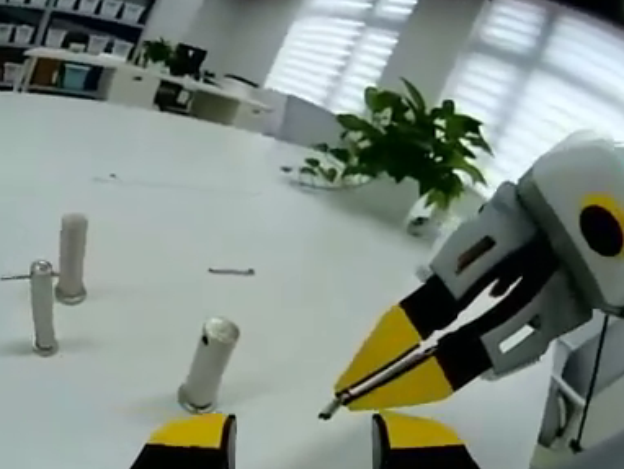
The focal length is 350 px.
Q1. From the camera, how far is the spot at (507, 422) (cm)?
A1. 30.6 cm.

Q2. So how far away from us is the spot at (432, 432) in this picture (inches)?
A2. 3.3 in.

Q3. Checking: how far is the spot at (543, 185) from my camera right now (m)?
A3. 0.123 m.

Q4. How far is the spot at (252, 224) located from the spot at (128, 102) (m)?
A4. 2.471 m.

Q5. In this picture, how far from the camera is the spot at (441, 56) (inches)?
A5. 101.0 in.

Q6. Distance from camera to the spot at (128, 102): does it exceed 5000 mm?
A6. No.

